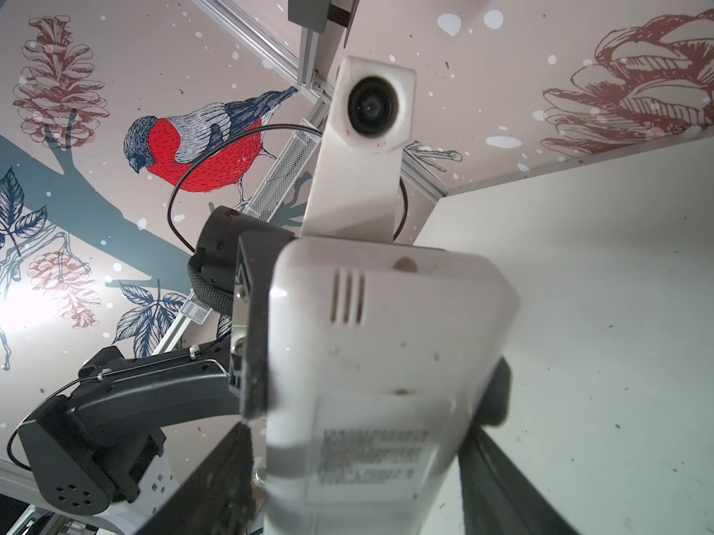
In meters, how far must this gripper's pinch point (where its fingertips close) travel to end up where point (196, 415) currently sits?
0.22

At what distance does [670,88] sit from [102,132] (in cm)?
92.7

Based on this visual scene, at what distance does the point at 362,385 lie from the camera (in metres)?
0.06

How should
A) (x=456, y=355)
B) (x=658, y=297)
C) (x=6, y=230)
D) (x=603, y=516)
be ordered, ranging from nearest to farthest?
(x=456, y=355) < (x=603, y=516) < (x=658, y=297) < (x=6, y=230)

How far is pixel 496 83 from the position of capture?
0.43 meters

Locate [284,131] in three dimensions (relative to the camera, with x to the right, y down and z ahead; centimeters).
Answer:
(-17.3, -30.3, 71.3)

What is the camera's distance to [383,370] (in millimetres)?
63

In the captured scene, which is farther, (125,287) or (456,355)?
(125,287)

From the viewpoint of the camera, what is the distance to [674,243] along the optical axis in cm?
25.7

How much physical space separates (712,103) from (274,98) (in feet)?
2.34

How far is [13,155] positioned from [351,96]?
2.811 ft

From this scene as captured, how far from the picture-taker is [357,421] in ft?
0.23

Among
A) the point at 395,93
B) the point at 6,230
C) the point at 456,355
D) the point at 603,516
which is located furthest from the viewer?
the point at 6,230

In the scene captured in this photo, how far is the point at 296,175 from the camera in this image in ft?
2.23

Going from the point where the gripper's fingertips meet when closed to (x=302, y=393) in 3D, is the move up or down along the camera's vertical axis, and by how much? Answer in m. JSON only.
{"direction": "up", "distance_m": 0.024}

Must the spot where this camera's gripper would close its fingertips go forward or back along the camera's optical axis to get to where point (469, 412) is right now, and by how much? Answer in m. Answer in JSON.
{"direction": "back", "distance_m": 0.022}

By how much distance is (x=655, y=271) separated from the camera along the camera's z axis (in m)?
0.26

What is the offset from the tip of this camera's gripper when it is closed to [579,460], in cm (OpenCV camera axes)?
(17.4, 9.1, 14.1)

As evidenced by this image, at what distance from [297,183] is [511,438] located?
2.064 feet

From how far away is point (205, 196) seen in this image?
2.268ft

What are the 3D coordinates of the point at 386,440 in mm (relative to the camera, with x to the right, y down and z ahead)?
(7, 38, 72)

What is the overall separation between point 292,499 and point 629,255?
348mm

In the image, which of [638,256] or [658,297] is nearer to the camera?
[658,297]

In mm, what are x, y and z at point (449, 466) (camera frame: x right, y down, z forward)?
(25, 50, 81)

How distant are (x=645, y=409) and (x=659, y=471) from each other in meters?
0.04

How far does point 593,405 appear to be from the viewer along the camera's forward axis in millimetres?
246

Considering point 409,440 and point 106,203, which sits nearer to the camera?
point 409,440
